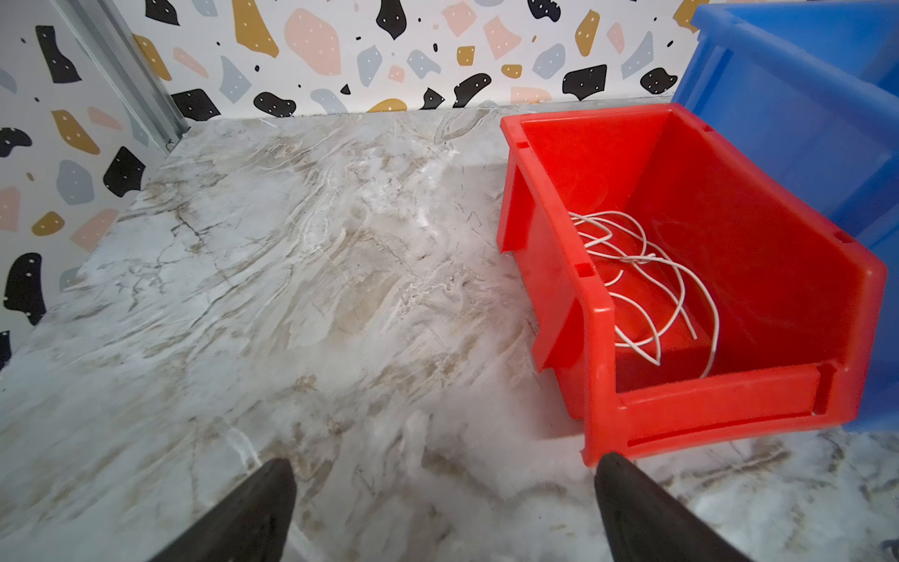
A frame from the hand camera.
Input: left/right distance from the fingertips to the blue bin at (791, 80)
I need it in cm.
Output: 17.5 cm to the right
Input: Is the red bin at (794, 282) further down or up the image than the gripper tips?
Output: up
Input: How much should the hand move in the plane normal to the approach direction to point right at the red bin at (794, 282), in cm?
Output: 15.9 cm to the right, 2.7 cm up
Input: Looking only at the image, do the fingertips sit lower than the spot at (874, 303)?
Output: yes
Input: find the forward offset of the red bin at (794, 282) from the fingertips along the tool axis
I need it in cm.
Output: approximately 6.7 cm
